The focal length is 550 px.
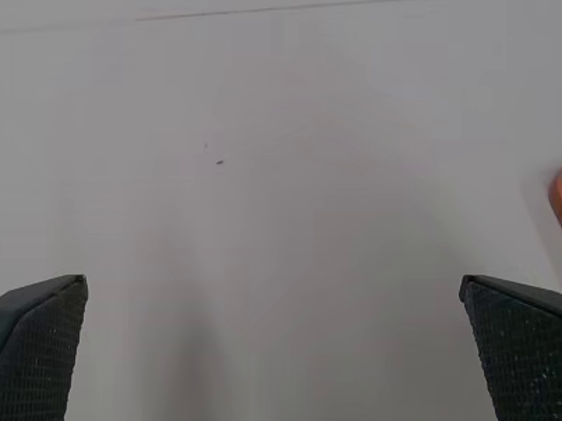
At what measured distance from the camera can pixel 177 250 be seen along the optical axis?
163 mm

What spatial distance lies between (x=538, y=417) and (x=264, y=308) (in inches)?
3.21

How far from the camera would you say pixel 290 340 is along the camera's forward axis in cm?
14.2

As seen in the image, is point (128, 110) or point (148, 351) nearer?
point (148, 351)

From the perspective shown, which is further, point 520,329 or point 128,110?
point 128,110

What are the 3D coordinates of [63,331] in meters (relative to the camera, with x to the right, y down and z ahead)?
(-0.035, 0.020, 0.085)

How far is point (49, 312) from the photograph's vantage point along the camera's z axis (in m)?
0.08

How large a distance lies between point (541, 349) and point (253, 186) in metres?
0.11

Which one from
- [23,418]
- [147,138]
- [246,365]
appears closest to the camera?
[23,418]

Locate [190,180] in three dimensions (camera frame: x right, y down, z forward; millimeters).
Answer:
(-30, -10, 181)

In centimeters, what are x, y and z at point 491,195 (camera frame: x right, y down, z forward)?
(6.5, -0.4, 17.9)

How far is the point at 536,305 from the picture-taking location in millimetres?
82

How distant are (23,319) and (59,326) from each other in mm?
14

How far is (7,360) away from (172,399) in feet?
0.25

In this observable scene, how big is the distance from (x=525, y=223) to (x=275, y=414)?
9.7 cm

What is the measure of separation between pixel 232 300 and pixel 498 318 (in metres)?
0.08

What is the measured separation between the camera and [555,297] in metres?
0.08

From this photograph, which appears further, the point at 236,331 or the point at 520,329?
the point at 236,331

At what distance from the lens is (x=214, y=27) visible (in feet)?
0.79

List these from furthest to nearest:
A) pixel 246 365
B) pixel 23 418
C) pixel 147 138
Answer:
1. pixel 147 138
2. pixel 246 365
3. pixel 23 418

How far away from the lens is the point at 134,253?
162 millimetres

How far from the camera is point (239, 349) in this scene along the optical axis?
142 mm

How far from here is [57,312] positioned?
0.08 m
